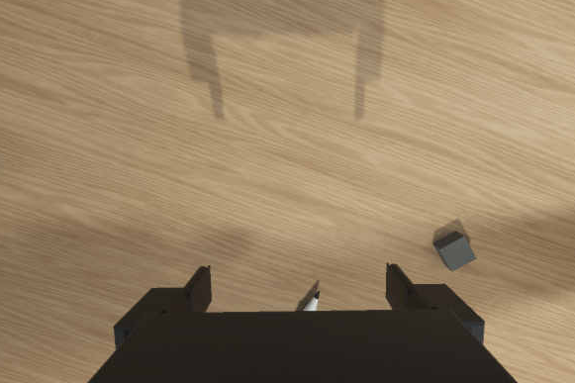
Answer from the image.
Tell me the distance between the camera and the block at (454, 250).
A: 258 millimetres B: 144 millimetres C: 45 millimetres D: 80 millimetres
A
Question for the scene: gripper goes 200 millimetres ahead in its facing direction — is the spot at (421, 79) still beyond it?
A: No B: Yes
A
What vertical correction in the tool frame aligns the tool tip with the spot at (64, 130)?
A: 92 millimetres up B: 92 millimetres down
A
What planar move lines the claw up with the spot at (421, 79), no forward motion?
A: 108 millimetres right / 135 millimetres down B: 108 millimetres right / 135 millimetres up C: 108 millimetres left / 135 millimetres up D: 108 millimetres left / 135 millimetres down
B
